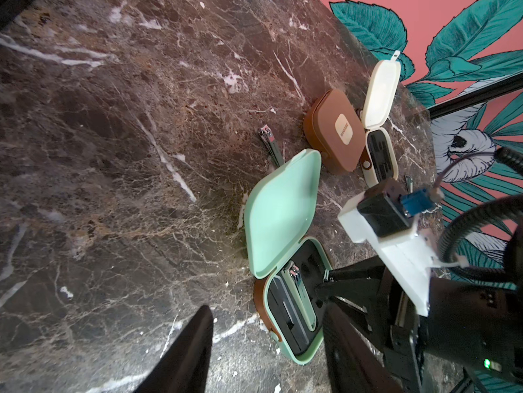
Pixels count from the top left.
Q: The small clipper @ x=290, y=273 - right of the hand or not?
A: Yes.
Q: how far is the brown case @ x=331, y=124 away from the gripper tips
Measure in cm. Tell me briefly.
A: The brown case @ x=331, y=124 lies roughly 28.8 centimeters from the fingertips.
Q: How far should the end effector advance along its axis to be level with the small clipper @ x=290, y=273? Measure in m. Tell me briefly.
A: Looking down the gripper's axis, the fingertips are behind the small clipper @ x=290, y=273 by 0.121 meters.
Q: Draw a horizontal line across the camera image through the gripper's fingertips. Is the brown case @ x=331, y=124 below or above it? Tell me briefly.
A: The brown case @ x=331, y=124 appears above the gripper's fingertips in the camera image.
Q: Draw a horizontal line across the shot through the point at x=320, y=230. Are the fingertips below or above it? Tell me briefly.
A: In the shot, the fingertips are below the point at x=320, y=230.
